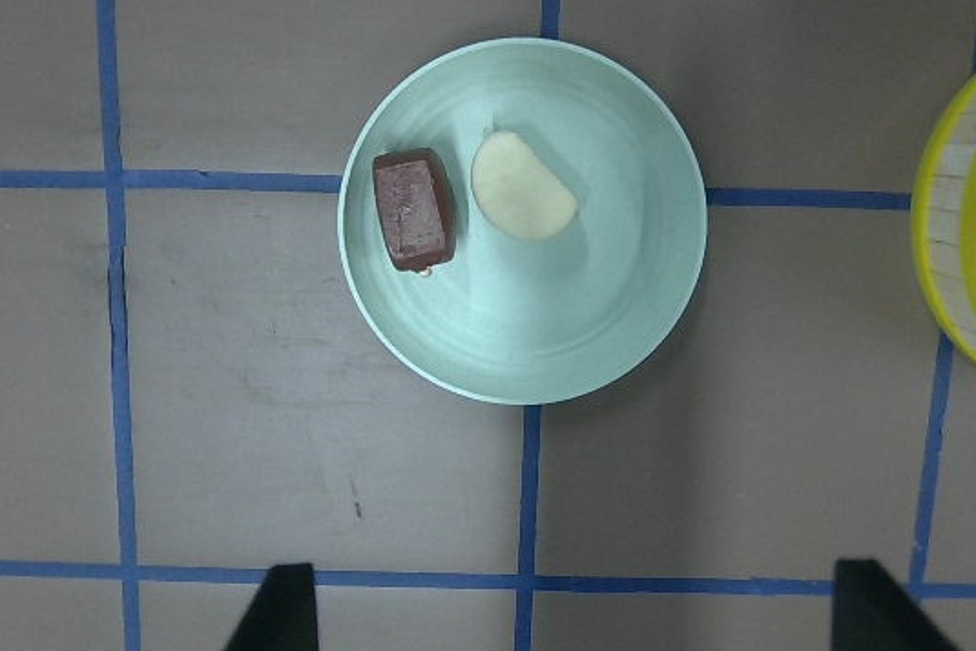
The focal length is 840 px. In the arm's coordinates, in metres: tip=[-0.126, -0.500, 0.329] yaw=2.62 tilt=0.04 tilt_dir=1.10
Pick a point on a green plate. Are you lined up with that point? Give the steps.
Green plate: pixel (517, 321)
Spot straight below the gripper: (523, 293)
Offset right in the image ≈ -0.004 m
Offset up in the image ≈ -0.016 m
Image right, in the arm's axes = (cos(yaw), sin(yaw)) = (cos(2.62), sin(2.62)) = (-0.867, 0.498)
Image up, in the arm's axes = (-sin(yaw), cos(yaw)) = (-0.498, -0.867)
Move = offset right × image right + offset up × image up = -0.004 × (-0.867, 0.498) + (-0.016) × (-0.498, -0.867) = (0.011, 0.012) m
New position = tip + move = (-0.126, -0.500) + (0.011, 0.012) = (-0.115, -0.488) m
Length of the move = √(0.011² + 0.012²) = 0.016 m
Lined up (within 0.02 m)? 0.016 < 0.02, so yes
